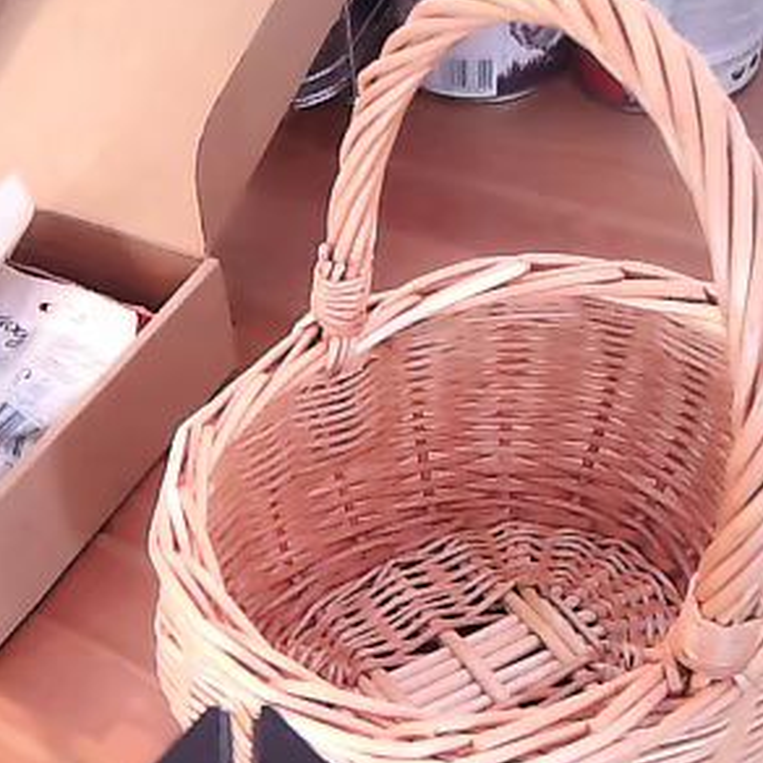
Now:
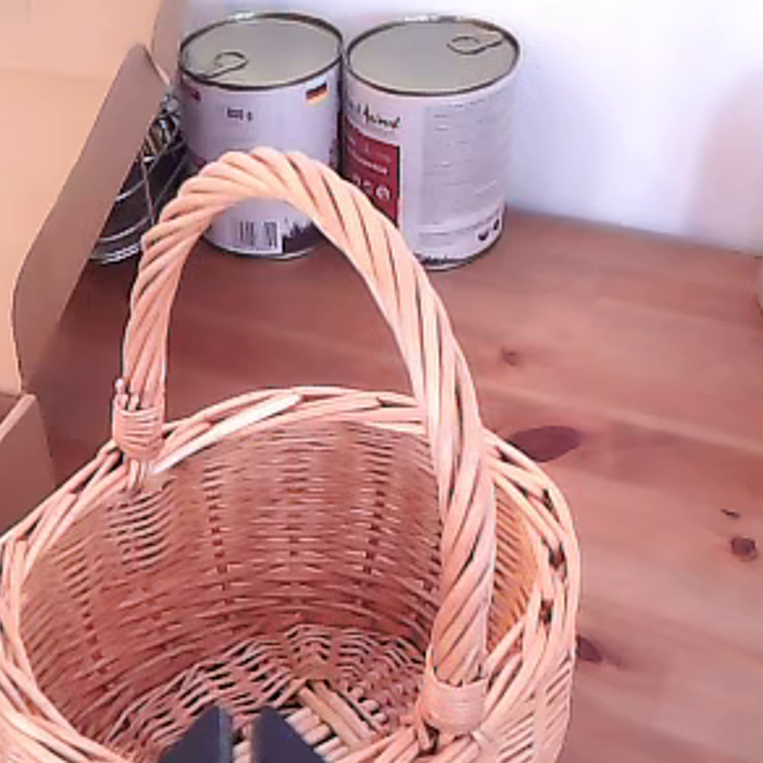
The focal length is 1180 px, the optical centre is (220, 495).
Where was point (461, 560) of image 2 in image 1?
[755, 481]
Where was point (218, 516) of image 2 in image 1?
[421, 399]
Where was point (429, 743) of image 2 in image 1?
[680, 684]
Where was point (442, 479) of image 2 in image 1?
[736, 378]
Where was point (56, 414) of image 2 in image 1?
[242, 276]
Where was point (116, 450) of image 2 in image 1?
[314, 325]
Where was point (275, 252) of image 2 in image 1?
[489, 94]
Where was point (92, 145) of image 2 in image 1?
out of view
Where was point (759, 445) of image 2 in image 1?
out of view
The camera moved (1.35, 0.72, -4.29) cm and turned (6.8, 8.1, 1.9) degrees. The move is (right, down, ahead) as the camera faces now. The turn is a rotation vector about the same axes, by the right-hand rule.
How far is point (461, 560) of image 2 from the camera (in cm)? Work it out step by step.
Match in image 1: (755, 481)
Lens distortion: small
Without the rotation = (755, 481) rotated by (-6.8, -8.1, -1.9) degrees = (568, 605)
Parallax in x = 568 − 461 = 107 px
Pixels from centre = 568 − 220 = 348 px
Depth = (focal length × move right − pixels from centre × move ahead) ÷ parallax = (1180 × 1.35 − 348 × (-4.29)) ÷ 107 = (1593 − (-1492.92)) ÷ 107 = 3085.92 ÷ 107 = 28.8 cm
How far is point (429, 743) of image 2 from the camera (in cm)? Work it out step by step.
Match in image 1: (680, 684)
Lens distortion: small
Without the rotation = (680, 684) rotated by (-6.8, -8.1, -1.9) degrees = (514, 807)
Parallax in x = 514 − 429 = 85 px
Pixels from centre = 514 − 220 = 294 px
Depth = (focal length × move right − pixels from centre × move ahead) ÷ parallax = (1180 × 1.35 − 294 × (-4.29)) ÷ 85 = (1593 − (-1261.26)) ÷ 85 = 2854.26 ÷ 85 = 33.6 cm
